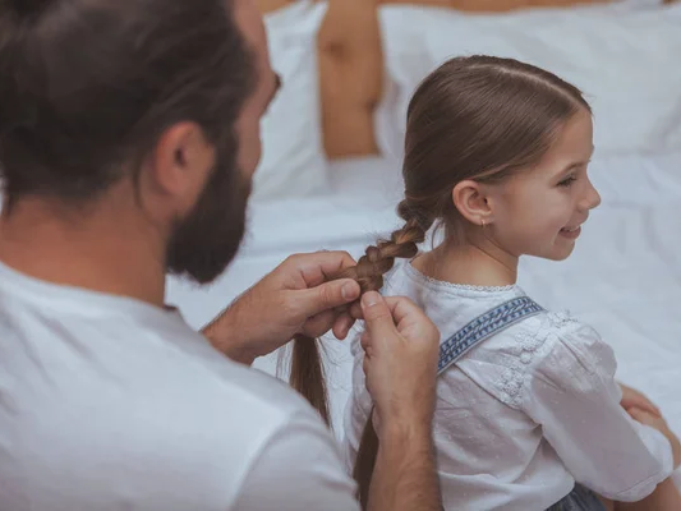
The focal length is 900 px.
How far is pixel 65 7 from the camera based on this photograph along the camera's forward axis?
0.74m

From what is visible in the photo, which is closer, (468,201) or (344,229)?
(468,201)

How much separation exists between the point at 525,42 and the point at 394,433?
159cm

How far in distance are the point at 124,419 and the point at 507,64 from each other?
0.60m

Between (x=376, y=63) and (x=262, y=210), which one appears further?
(x=376, y=63)

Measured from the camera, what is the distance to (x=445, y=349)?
3.36ft

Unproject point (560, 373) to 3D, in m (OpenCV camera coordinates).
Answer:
(0.24, 0.13, 0.97)

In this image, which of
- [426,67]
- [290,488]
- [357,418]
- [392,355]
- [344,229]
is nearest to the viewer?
[290,488]

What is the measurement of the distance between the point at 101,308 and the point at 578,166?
57cm

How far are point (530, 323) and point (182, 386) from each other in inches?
16.4

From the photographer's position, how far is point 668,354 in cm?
151

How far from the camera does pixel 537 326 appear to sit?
97 centimetres

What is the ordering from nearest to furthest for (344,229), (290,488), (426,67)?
1. (290,488)
2. (344,229)
3. (426,67)

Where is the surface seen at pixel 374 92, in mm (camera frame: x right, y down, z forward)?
(95, -446, 2458)

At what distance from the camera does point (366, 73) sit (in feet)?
7.99

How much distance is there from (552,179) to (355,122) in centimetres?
148

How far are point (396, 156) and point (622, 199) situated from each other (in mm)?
589

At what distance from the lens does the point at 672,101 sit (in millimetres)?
2242

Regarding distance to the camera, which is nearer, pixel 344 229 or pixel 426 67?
pixel 344 229

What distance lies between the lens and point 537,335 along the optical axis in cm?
97

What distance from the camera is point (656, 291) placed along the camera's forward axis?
5.61 feet

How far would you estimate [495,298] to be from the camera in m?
1.01

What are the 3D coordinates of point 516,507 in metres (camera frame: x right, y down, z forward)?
(0.20, 0.29, 1.03)
